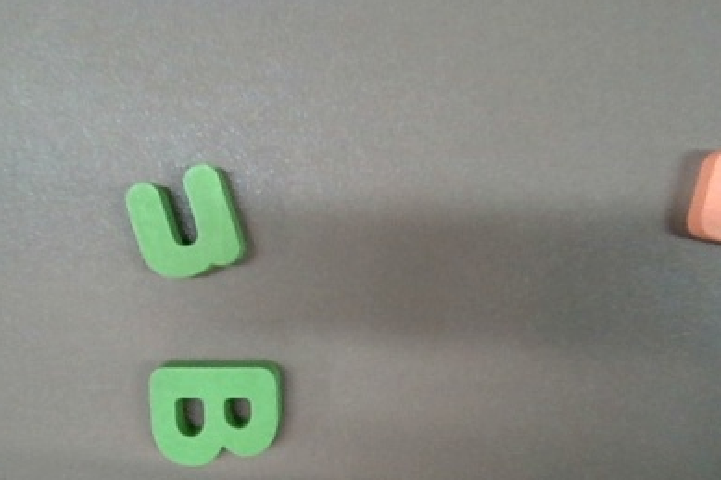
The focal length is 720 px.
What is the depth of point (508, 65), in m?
0.17
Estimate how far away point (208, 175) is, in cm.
16.6
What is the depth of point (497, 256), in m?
0.17
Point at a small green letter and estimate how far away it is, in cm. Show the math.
Location: (214, 384)
Edges: (151, 414), (280, 414)
Apparent size = 280 − 151 = 129 px
Physical size ≈ 3.2 cm
Distance = focal length × physical size ÷ apparent size = 720 × 3.2 ÷ 129 = 17.9 cm
